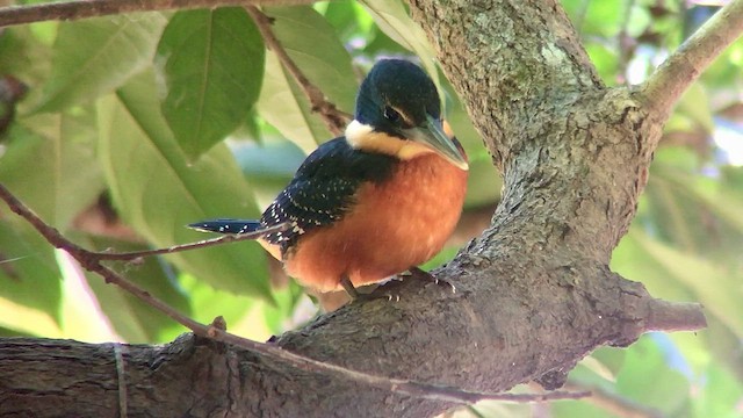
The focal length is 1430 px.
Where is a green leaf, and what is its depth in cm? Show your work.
Pixel: (175, 188)
Edge pixels: (106, 100), (266, 297)
Apparent size = √((266 − 106)² + (297 − 100)²) = 254 px
Real size ≈ 11.6 cm
Distance = focal length × real size / apparent size = 1430 × 11.6 / 254 = 65.3 cm
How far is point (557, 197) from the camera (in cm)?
55.9
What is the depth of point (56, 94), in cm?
58.3
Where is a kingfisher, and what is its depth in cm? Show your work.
Pixel: (369, 189)
Edge pixels: (290, 275), (439, 99)
Apparent size = √((439 − 290)² + (275 − 99)²) = 231 px
Real size ≈ 9.2 cm
Distance = focal length × real size / apparent size = 1430 × 9.2 / 231 = 57.0 cm
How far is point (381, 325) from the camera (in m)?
0.482
